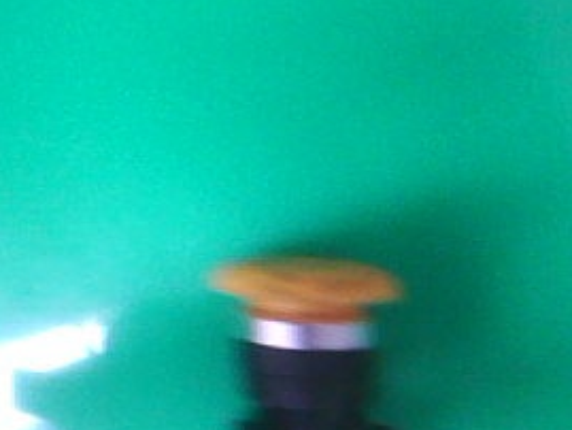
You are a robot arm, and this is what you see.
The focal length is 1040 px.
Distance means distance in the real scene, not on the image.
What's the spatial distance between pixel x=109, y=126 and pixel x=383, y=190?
I get 6.6 cm.
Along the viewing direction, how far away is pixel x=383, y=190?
24.8 cm from the camera.
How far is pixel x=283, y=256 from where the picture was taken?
Roughly 24.5 cm from the viewpoint.
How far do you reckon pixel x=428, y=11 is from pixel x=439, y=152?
Straight line: 3.3 cm.
